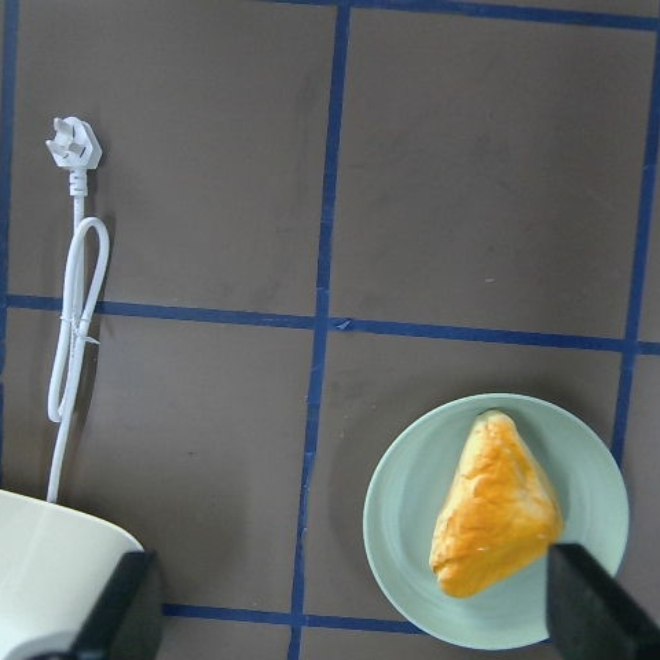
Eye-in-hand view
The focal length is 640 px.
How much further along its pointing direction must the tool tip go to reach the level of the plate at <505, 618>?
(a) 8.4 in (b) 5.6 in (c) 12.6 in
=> (c)
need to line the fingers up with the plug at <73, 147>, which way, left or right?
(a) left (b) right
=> (a)
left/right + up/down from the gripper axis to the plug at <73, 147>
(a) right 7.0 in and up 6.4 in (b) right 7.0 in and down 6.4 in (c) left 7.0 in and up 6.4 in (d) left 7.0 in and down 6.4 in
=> (c)
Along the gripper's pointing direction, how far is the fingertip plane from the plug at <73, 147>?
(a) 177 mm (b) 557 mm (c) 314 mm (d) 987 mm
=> (c)
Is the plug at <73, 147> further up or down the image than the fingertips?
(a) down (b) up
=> (b)
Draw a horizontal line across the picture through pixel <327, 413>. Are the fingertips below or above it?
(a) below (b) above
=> (a)
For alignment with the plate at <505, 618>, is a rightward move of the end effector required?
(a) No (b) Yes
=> (b)
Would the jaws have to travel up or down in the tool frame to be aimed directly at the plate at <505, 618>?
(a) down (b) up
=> (a)
